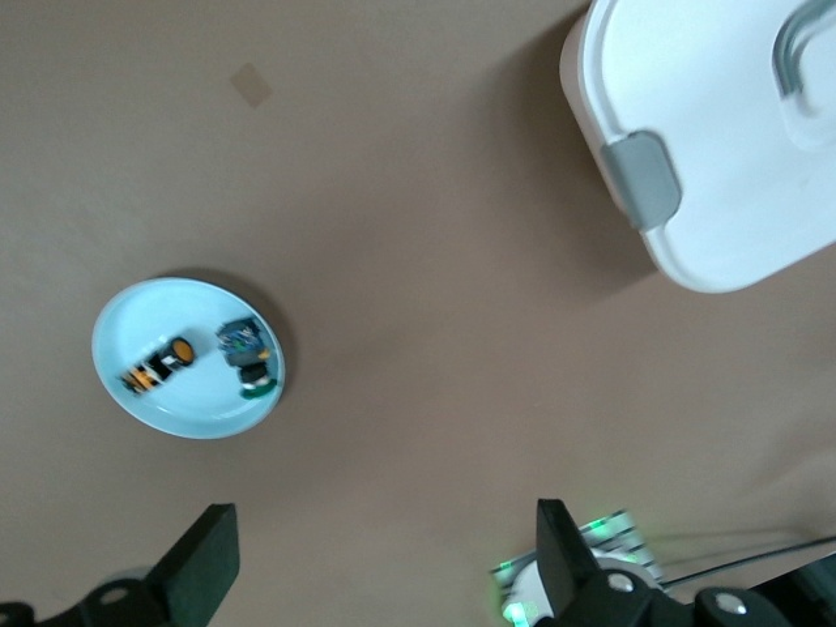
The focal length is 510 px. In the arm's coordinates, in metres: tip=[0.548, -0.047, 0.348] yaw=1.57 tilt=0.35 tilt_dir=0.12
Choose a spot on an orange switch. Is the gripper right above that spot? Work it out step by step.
Orange switch: at (160, 370)
Where the gripper would land: (392, 226)
Offset right in the image ~ -0.234 m
Offset up in the image ~ -0.126 m
Image right, in the arm's axes = (cos(yaw), sin(yaw)) = (cos(1.57), sin(1.57)) = (0.001, 1.000)
Image up, in the arm's axes = (-sin(yaw), cos(yaw)) = (-1.000, 0.001)
Move = offset right * image right + offset up * image up = -0.234 * (0.001, 1.000) + (-0.126) * (-1.000, 0.001) = (0.126, -0.234) m
Target = tip + move = (0.548, -0.047) + (0.126, -0.234) = (0.674, -0.281) m
Length of the move = sqrt(0.126**2 + (-0.234)**2) = 0.266 m
Lined up (within 0.02 m)? 0.266 >= 0.02, so no
